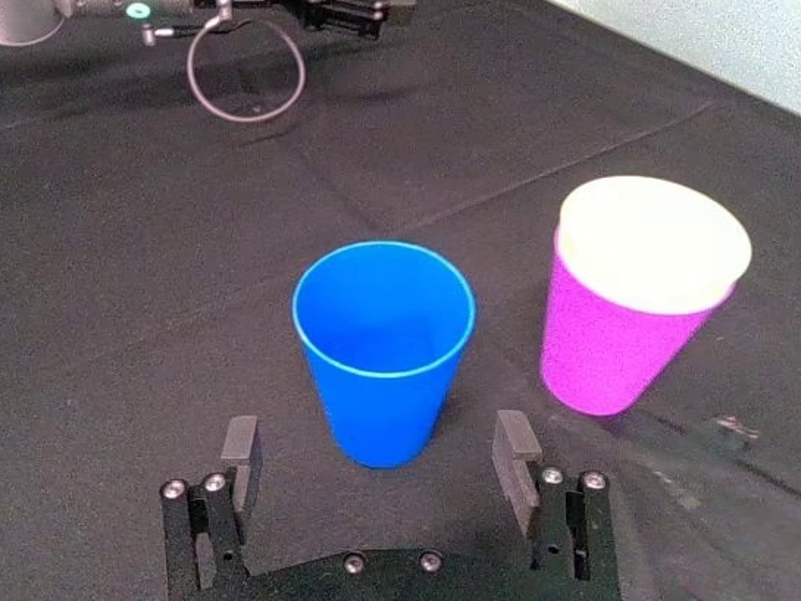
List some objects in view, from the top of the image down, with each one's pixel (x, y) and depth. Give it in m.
purple cup: [640, 265]; 0.208 m
blue plastic cup: [384, 328]; 0.253 m

